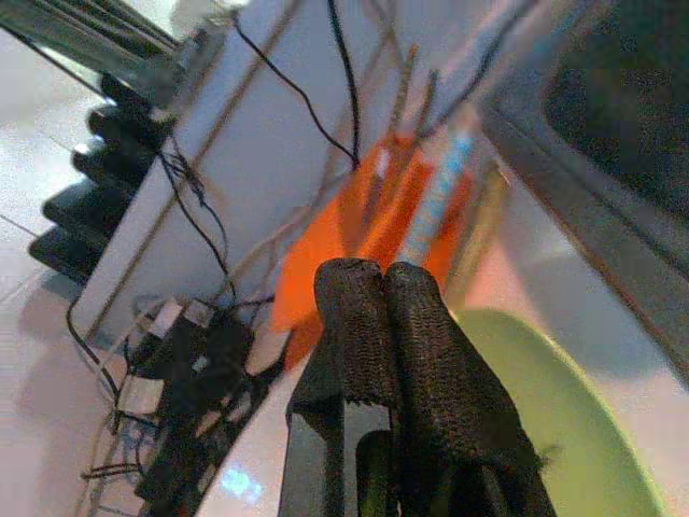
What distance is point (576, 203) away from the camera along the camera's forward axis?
0.23 meters

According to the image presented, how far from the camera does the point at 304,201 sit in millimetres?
525

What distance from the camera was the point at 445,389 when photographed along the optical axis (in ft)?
0.20

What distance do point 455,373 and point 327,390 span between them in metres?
0.02

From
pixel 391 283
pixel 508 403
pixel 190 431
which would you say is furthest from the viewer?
pixel 190 431

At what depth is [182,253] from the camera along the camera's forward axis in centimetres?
58.6

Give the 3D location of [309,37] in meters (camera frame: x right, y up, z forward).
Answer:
(-0.039, 0.224, 0.435)

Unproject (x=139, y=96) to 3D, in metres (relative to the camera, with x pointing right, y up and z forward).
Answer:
(-0.249, 0.195, 0.514)

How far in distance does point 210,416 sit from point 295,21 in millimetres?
448

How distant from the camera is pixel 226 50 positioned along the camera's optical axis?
17.09 inches

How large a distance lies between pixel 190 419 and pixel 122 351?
0.20 meters

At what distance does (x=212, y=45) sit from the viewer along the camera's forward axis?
421 millimetres

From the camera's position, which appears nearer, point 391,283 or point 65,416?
point 391,283

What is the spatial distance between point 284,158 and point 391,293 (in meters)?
0.44

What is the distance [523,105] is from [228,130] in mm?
312

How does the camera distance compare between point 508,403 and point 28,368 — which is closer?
point 508,403

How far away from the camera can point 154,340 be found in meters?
0.55

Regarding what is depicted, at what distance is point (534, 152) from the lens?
0.30 meters

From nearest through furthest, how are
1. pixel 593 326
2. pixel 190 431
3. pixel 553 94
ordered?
pixel 593 326 → pixel 553 94 → pixel 190 431

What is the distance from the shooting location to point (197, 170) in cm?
52.1

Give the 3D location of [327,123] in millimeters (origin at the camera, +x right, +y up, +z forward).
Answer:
(-22, 148, 470)

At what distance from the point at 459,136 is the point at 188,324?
1.624 feet
